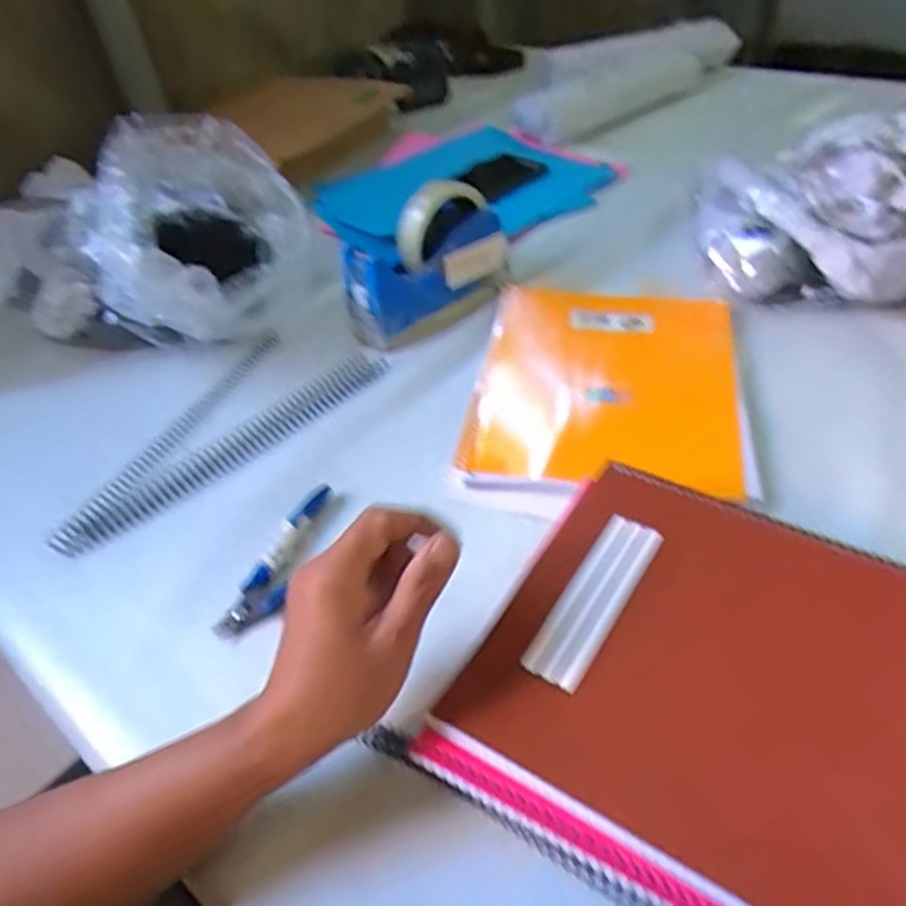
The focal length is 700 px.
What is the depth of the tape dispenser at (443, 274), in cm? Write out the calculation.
Opposite edges: (350, 322), (497, 218)
Physical size: about 16.2 cm
Apparent size = sqrt((497 - 350)^2 + (322 - 218)^2) = 180 px
Depth = focal length * physical size / apparent size = 700 * 16.2 / 180 = 63.0 cm
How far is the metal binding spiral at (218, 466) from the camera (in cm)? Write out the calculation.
Opposite edges: (54, 551), (386, 361)
Physical size: about 30.1 cm
Apparent size = sqrt((386 - 54)^2 + (551 - 361)^2) = 383 px
Depth = focal length * physical size / apparent size = 700 * 30.1 / 383 = 55.0 cm
